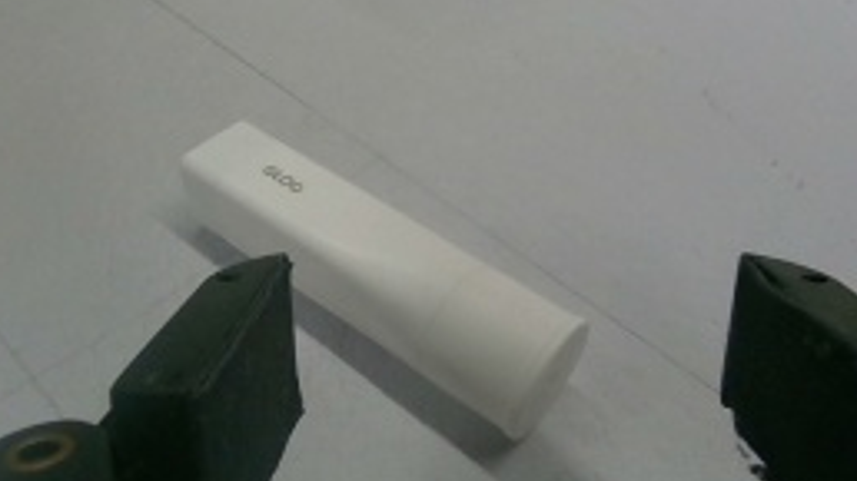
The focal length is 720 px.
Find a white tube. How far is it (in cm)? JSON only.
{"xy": [489, 340], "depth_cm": 12.4}
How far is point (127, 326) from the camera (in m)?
0.148
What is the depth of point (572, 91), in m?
0.208
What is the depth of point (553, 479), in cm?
13.2
